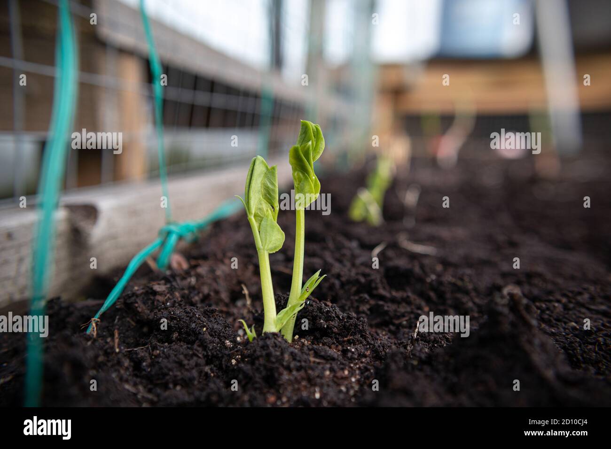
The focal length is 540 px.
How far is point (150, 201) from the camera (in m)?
0.249
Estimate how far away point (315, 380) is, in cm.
15.0
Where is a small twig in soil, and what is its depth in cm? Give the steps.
Location: (417, 248)
Edge pixels: (399, 243), (436, 252)
Size in the image = √((436 − 399)² + (252 − 243)²) = 38 px
True size ≈ 1.9 cm
Distance from the camera = focal length × true size / size in the image = 540 × 1.9 / 38 = 27.0 cm
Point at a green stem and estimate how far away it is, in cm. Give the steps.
Location: (295, 272)
Edge pixels: (289, 341), (301, 209)
Size in the image = √((301 − 289)² + (341 − 209)²) = 133 px
True size ≈ 4.1 cm
Distance from the camera = focal length × true size / size in the image = 540 × 4.1 / 133 = 16.6 cm
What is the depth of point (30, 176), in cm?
31.1
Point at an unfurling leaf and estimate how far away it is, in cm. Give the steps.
Location: (263, 203)
Edge pixels: (257, 156), (270, 251)
Size in the image = √((270 − 257)² + (251 − 156)²) = 96 px
True size ≈ 2.9 cm
Distance from the camera = focal length × true size / size in the image = 540 × 2.9 / 96 = 16.3 cm
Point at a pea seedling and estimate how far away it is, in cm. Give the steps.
Location: (273, 232)
Edge pixels: (273, 331), (302, 120)
Size in the image = √((302 − 273)² + (331 − 120)²) = 213 px
True size ≈ 6.4 cm
Distance from the camera = focal length × true size / size in the image = 540 × 6.4 / 213 = 16.2 cm
